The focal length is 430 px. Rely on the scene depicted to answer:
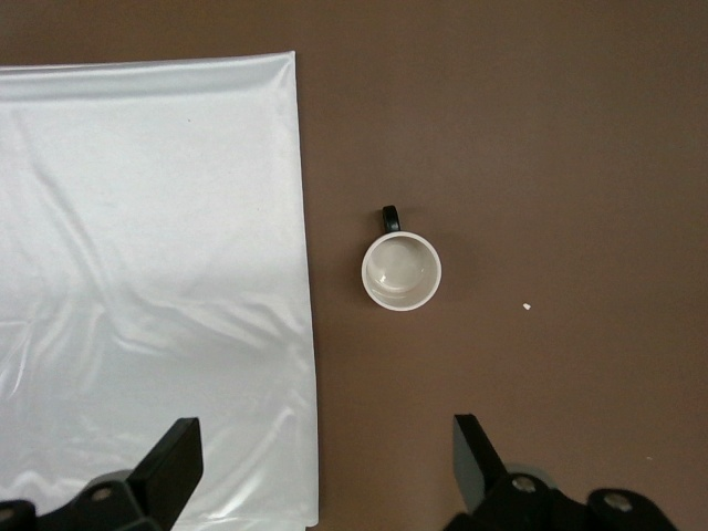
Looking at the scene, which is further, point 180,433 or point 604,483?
point 604,483

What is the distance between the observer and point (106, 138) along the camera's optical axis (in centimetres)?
58.0

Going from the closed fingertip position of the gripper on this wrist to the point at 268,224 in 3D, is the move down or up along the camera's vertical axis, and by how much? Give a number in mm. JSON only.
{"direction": "up", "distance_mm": 119}

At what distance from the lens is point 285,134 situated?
576 mm

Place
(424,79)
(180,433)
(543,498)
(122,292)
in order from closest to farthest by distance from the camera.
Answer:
1. (543,498)
2. (180,433)
3. (424,79)
4. (122,292)

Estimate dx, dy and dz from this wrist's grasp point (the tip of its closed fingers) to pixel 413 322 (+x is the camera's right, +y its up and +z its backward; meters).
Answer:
(0.091, -0.019, -0.446)

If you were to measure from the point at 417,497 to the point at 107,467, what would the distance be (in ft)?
1.554

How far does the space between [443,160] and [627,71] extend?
26.6cm

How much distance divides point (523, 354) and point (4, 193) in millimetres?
765

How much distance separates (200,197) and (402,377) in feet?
1.251

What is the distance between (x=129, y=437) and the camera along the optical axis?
63.9 centimetres

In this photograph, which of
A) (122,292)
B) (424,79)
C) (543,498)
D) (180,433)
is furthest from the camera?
(122,292)

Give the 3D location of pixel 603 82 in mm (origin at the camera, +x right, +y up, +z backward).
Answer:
(325, 244, -559)

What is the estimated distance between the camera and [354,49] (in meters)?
0.560

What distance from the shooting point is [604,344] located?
0.607 metres

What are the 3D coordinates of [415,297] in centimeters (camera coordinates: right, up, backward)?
(8.0, -4.0, -58.2)

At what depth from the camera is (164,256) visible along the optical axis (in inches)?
23.61

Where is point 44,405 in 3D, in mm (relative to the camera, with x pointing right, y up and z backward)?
(-467, -207, -635)

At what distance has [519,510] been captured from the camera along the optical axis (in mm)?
96

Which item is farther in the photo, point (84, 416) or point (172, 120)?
point (84, 416)

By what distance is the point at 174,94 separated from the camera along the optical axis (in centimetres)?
57.1

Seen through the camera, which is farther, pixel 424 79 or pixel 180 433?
pixel 424 79

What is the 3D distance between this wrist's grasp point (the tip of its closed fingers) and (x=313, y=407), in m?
0.487

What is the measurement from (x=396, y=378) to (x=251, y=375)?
0.690 feet

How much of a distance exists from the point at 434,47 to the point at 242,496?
69.9cm

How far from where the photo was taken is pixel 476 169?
0.579m

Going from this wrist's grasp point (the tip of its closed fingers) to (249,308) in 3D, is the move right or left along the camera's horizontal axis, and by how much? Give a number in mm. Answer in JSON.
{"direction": "left", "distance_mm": 141}
